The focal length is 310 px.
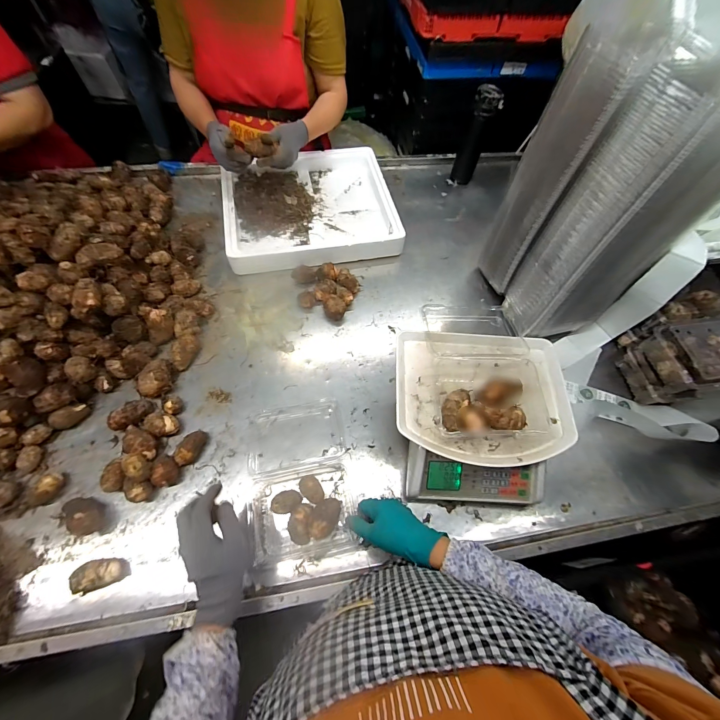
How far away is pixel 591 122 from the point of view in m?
0.473

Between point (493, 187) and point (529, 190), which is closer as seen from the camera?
point (529, 190)

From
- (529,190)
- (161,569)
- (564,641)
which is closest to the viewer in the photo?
(564,641)

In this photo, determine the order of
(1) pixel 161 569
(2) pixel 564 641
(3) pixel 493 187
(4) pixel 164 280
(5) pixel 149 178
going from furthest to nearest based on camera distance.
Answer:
1. (3) pixel 493 187
2. (5) pixel 149 178
3. (4) pixel 164 280
4. (1) pixel 161 569
5. (2) pixel 564 641

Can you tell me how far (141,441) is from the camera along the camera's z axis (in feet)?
1.814

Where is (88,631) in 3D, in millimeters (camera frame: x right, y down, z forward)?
(-389, 390, 447)

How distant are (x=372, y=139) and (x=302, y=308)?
0.928 meters

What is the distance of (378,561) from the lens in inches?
20.67

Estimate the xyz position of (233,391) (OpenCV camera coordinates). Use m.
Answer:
(-0.261, 0.064, 0.643)

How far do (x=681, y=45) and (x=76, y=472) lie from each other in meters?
1.237

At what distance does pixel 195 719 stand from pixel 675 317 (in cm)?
96.9

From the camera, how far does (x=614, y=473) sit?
0.623m

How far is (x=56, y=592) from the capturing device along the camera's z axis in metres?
0.486

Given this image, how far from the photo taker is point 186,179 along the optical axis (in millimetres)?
960

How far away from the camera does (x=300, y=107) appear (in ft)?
2.818

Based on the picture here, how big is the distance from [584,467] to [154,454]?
2.673 ft

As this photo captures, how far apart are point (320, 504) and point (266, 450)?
0.149 meters

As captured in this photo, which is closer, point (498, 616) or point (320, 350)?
point (498, 616)

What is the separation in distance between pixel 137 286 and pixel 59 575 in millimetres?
527

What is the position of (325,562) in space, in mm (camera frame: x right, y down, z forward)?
(-57, 336, 519)

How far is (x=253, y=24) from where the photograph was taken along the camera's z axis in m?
0.726

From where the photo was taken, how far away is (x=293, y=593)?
0.478 meters

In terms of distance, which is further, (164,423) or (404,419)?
(164,423)
